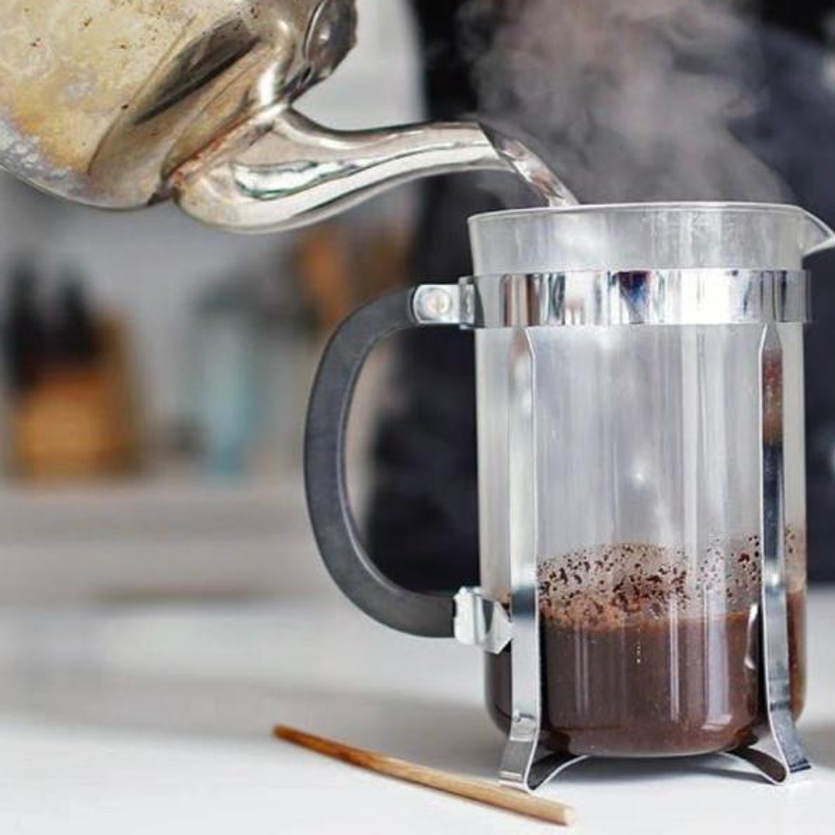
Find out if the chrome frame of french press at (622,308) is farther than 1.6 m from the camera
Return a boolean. False
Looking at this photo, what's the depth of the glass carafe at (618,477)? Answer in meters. Roughly 0.799 m
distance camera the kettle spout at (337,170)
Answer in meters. Roughly 0.844 m
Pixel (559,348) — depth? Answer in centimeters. Roughly 80.0 cm
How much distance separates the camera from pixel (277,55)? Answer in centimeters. Roughly 82.1 cm
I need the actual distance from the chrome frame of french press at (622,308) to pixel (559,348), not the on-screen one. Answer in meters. Roughly 0.026 m
